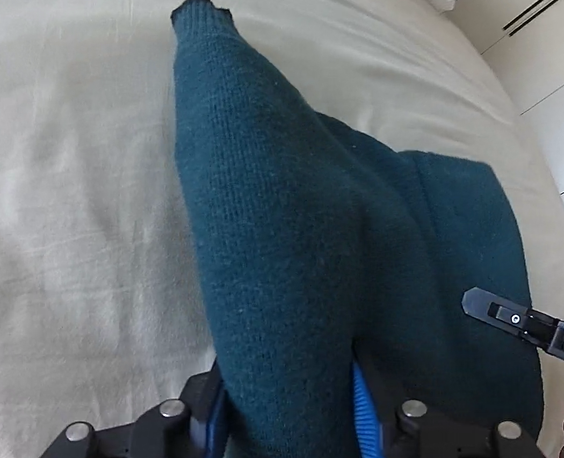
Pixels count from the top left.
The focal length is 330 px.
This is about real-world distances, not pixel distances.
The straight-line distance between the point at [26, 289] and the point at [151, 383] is 63 mm.
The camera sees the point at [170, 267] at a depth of 134 mm.
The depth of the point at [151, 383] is 109 mm.
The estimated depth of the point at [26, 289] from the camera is 99 mm.
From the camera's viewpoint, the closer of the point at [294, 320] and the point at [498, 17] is the point at [294, 320].
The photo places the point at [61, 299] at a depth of 105 mm.
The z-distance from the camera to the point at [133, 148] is 150 mm.
